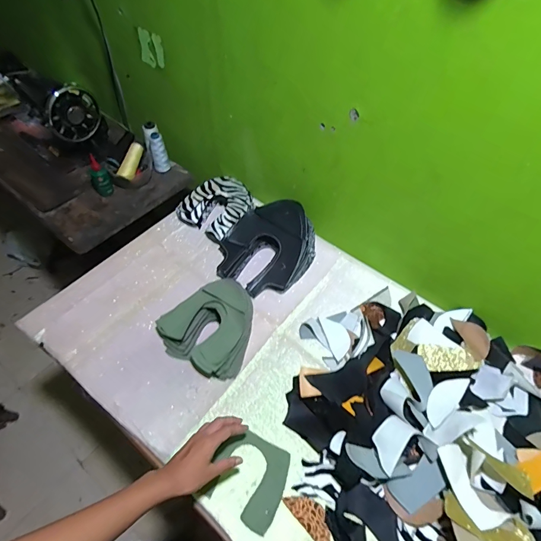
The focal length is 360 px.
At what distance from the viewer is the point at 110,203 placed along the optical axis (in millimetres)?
993

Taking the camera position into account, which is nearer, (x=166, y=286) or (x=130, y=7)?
(x=166, y=286)

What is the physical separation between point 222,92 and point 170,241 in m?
0.381

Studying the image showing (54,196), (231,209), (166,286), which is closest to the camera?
(166,286)

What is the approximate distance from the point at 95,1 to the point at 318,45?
67.5cm

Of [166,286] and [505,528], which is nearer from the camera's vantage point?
[505,528]

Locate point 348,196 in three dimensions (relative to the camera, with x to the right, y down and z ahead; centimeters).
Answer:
(17.0, -16.2, 78.2)

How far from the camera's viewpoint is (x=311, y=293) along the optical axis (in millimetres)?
828

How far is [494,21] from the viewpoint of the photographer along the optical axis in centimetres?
45.8

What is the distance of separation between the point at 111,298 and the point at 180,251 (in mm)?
193

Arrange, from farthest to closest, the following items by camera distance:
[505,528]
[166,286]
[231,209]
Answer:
1. [231,209]
2. [166,286]
3. [505,528]

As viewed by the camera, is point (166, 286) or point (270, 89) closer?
point (270, 89)

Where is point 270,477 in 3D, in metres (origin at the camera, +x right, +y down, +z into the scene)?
(0.000, 0.347, 0.602)

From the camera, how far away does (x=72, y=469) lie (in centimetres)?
131.0

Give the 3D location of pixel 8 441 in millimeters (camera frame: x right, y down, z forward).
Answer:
(-973, 632, 1331)

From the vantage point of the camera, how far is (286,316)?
2.585 ft

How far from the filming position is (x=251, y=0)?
660 millimetres

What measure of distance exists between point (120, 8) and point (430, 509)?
1303mm

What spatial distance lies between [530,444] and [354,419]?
12.25 inches

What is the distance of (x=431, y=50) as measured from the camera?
0.528m

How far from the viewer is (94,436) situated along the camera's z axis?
1335 mm

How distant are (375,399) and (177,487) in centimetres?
35.1

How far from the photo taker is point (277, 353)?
28.97 inches
